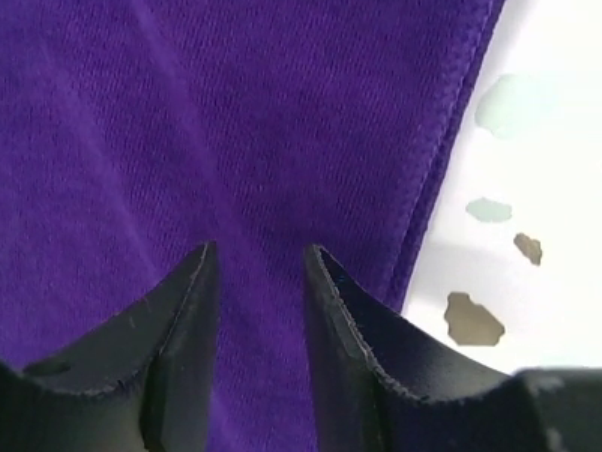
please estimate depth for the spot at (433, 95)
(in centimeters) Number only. 14.6
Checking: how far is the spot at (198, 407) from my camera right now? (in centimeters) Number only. 10.7
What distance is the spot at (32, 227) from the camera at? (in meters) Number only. 0.193
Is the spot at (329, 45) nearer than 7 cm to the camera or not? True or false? false
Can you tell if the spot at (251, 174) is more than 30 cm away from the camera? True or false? false
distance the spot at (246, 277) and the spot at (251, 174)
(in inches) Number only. 1.3
